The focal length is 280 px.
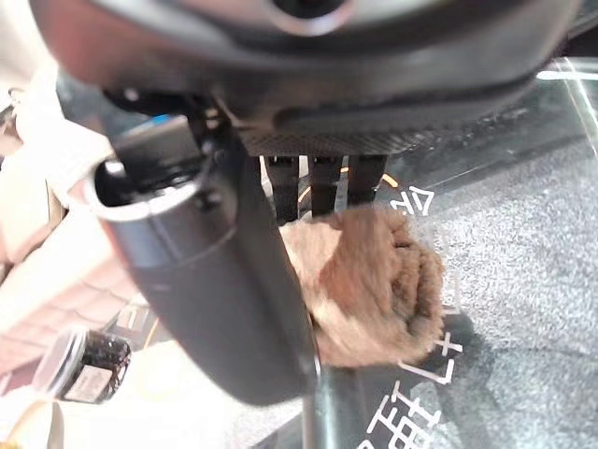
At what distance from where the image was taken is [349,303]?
0.387 ft

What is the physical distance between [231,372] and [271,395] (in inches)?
0.71

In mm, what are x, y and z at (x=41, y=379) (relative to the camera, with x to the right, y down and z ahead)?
(-244, 139, 265)

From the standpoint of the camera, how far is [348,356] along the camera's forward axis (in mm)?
125

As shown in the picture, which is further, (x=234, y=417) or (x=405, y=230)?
(x=234, y=417)

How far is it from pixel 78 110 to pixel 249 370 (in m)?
0.068

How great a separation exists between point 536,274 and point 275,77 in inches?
5.97

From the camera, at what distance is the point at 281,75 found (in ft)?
0.146

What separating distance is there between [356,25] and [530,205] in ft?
0.535

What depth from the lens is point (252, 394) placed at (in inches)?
3.17

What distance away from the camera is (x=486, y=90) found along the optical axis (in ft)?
0.159

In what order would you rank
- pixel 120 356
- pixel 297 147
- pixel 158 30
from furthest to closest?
1. pixel 120 356
2. pixel 297 147
3. pixel 158 30

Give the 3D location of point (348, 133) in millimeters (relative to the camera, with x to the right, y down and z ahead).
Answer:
(11, -22, 63)

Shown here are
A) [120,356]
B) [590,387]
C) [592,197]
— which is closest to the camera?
[590,387]

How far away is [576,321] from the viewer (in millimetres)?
115

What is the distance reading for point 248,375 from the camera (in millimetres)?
75

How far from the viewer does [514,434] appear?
109 mm

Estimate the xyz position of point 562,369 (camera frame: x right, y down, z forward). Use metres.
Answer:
(0.105, 0.054, 0.110)

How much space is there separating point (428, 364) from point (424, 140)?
0.119 metres

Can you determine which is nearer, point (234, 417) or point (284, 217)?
point (284, 217)

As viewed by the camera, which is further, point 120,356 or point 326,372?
point 120,356

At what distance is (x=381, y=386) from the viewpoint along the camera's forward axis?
148 millimetres

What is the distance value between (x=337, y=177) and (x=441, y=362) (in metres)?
0.102
